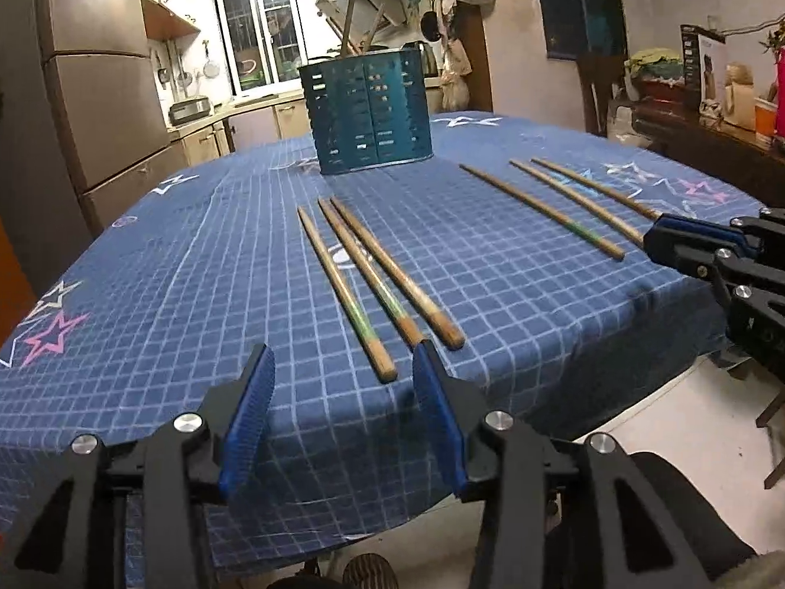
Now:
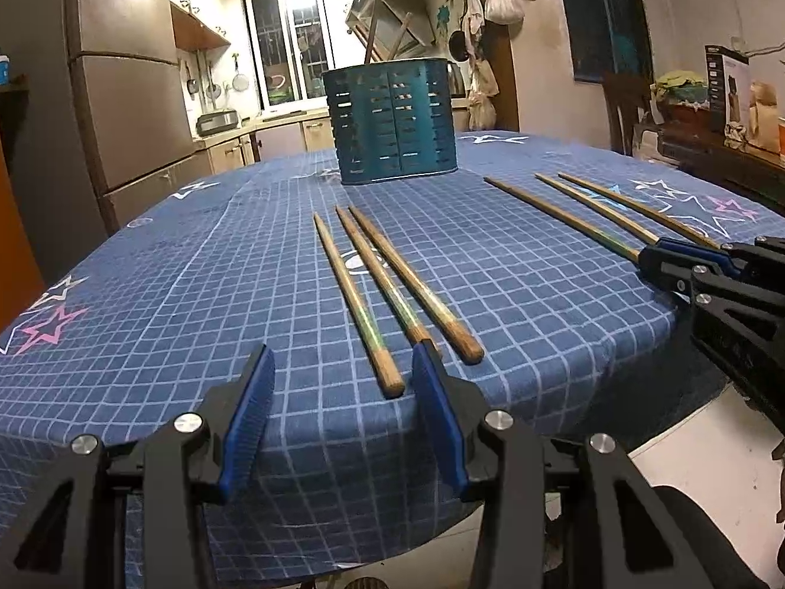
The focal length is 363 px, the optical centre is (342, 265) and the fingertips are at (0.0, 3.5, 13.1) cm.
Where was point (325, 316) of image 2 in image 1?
[319, 311]
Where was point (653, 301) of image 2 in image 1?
[620, 288]
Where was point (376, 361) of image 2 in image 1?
[370, 351]
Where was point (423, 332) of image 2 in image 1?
[411, 323]
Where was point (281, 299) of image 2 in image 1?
[276, 296]
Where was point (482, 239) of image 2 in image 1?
[459, 229]
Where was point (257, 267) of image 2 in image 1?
[249, 264]
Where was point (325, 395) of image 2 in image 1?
[327, 383]
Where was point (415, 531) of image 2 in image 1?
[412, 501]
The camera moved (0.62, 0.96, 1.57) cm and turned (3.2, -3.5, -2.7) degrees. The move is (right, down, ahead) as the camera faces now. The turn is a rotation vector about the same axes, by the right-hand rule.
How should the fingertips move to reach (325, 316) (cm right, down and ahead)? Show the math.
Match in image 1: (319, 311)
Lens distortion: small
Without the rotation = (319, 311) rotated by (-3.2, 3.5, 2.7) degrees = (338, 331)
Shift in y = 331 - 316 = 15 px
Pixels from centre = 331 - 265 = 66 px
Depth = (focal length · move down - pixels from centre · move ahead) / shift = (363 · 0.96 - 66 · 1.57) / 15 = (348.48 - 103.62) / 15 = 244.86 / 15 = 16.3 cm
Right of the camera = (x - centre x) · depth / focal length = (325 - 342) · 16.3 / 363 = -0.8 cm
Down from the camera = (y - centre y) · depth / focal length = (316 - 265) · 16.3 / 363 = 2.3 cm
From the fingertips = (right, down, depth) - fingertips = (-0.8, 2.3, 16.3) - (0.0, 3.5, 13.1) = (-0.8, -1.2, 3.2) cm
Would the fingertips close on that exact spot? no
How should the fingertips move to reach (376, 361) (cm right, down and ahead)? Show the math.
Match in image 1: (370, 351)
Lens distortion: small
Without the rotation = (370, 351) rotated by (-3.2, 3.5, 2.7) degrees = (388, 375)
Shift in y = 375 - 361 = 14 px
Pixels from centre = 375 - 265 = 110 px
Depth = (focal length · move down - pixels from centre · move ahead) / shift = (363 · 0.96 - 110 · 1.57) / 14 = (348.48 - 172.7) / 14 = 175.78 / 14 = 12.6 cm
Right of the camera = (x - centre x) · depth / focal length = (376 - 342) · 12.6 / 363 = 1.2 cm
Down from the camera = (y - centre y) · depth / focal length = (361 - 265) · 12.6 / 363 = 3.3 cm
From the fingertips = (right, down, depth) - fingertips = (1.2, 3.3, 12.6) - (0.0, 3.5, 13.1) = (1.2, -0.2, -0.5) cm
Would the fingertips close on that exact spot? yes
